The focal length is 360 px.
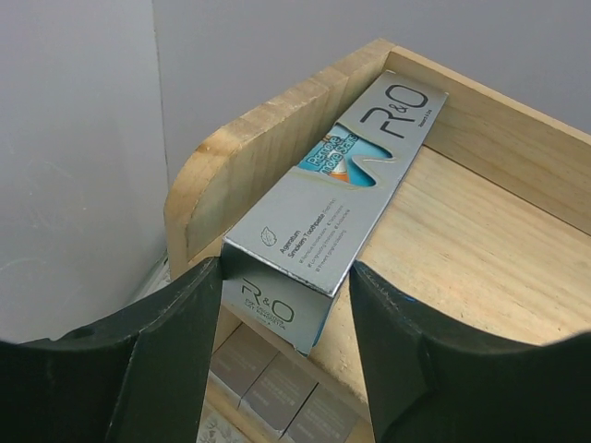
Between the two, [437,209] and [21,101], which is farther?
[21,101]

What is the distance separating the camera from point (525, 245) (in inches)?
8.68

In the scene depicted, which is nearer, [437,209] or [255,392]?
[437,209]

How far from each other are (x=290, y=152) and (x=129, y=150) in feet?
1.127

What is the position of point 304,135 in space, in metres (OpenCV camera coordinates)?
(0.009, -0.049, 0.200)

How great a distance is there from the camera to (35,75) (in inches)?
11.76

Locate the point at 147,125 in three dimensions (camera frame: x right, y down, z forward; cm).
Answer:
(-18.9, -13.3, 48.3)

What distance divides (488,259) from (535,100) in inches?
9.30

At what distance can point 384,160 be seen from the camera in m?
0.180

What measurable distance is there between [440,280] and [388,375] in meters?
0.117

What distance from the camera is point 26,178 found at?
0.328 m

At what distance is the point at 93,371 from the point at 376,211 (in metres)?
0.125

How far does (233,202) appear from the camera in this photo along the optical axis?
0.173m

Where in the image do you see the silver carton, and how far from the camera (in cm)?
(342, 194), 16.1 cm

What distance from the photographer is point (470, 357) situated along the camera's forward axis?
4.9cm

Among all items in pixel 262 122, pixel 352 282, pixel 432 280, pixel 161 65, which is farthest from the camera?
pixel 161 65

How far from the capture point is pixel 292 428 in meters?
0.293

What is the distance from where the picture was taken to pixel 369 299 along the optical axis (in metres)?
0.111
